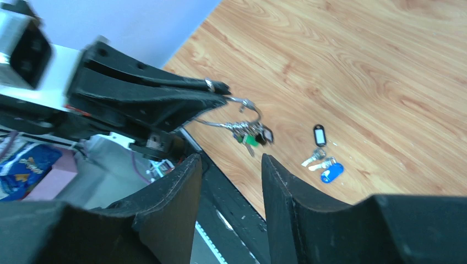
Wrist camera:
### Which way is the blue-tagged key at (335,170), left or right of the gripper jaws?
Right.

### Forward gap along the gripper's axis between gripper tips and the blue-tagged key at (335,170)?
About 15.2 centimeters.

